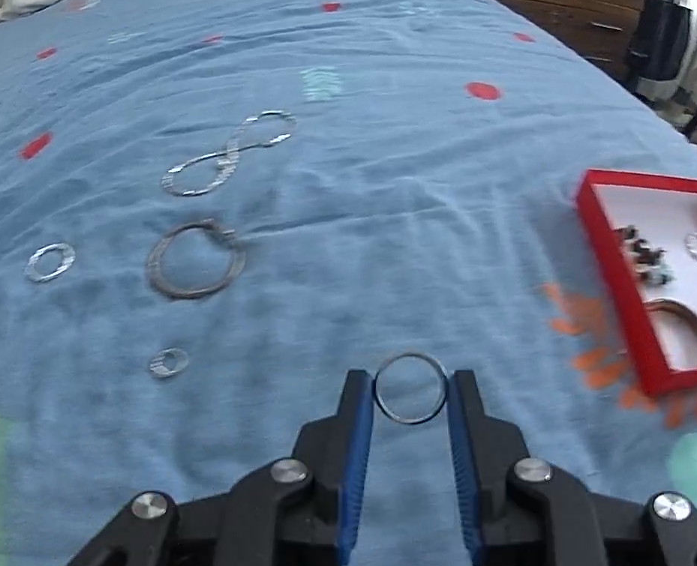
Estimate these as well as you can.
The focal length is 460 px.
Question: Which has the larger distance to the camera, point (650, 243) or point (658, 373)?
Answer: point (650, 243)

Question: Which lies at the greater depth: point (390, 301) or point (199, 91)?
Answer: point (199, 91)

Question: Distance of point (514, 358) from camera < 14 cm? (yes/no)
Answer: No.

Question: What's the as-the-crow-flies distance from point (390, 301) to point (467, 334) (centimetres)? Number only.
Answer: 5.5

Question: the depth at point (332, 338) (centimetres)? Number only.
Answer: 28.8

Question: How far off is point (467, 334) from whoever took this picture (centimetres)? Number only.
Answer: 28.9

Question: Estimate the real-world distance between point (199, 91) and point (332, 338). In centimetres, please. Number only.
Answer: 37.3

